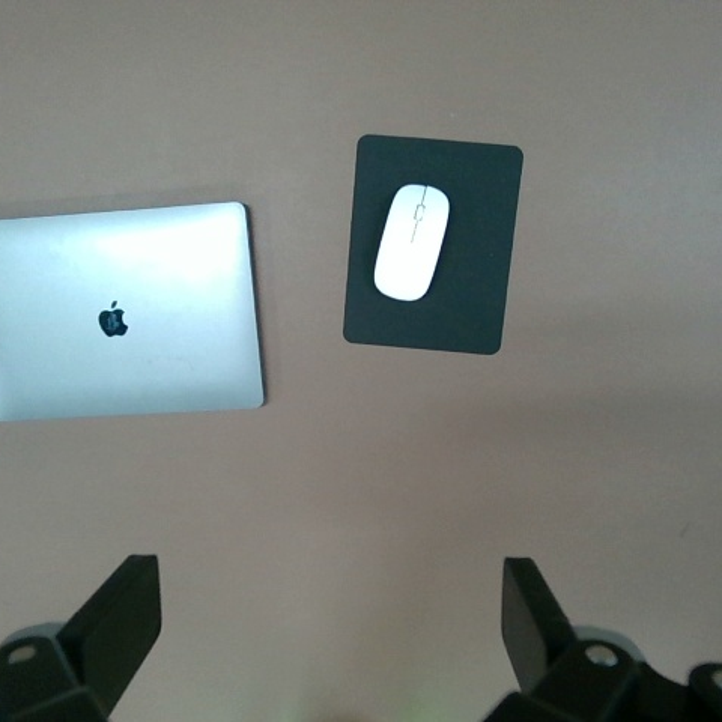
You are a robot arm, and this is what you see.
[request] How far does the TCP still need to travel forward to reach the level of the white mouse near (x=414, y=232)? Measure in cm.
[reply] 41.8 centimetres
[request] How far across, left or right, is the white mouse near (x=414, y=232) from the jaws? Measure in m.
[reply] Right 0.055 metres
